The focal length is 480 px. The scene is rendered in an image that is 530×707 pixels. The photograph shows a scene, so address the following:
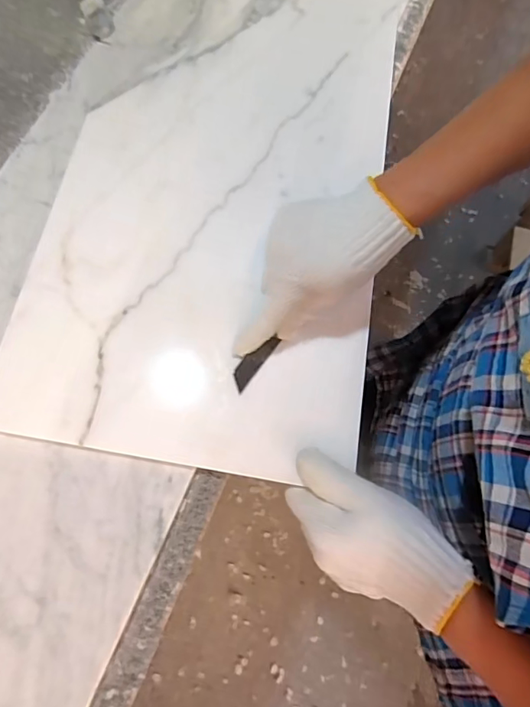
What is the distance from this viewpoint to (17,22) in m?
0.55

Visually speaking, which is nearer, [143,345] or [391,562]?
[391,562]

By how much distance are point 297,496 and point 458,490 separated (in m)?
0.12

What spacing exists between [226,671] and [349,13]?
3.934 ft

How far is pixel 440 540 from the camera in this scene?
33.2cm

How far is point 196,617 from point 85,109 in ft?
3.36

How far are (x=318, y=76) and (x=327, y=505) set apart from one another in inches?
17.05

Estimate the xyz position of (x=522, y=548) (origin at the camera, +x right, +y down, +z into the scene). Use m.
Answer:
(0.114, 0.085, 0.228)

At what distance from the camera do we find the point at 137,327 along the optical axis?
407mm

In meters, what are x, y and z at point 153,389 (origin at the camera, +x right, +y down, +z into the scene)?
(-0.093, 0.027, 0.393)

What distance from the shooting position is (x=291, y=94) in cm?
48.7

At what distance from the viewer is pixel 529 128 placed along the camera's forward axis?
1.020ft

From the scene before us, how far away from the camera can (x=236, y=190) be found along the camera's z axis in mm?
452

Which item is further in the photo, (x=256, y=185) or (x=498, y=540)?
(x=256, y=185)

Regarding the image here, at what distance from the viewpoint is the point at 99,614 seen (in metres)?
0.36

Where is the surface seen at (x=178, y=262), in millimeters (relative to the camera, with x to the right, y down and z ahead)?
(-80, -85, 427)

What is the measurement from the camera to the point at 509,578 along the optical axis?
23.0cm

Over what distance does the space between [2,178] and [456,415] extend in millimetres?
475

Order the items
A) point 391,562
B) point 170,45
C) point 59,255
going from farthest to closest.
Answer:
point 170,45
point 59,255
point 391,562

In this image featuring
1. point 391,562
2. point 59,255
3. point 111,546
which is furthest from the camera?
point 59,255

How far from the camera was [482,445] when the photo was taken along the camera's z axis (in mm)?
269

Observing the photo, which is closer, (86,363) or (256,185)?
(86,363)

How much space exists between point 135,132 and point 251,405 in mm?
294
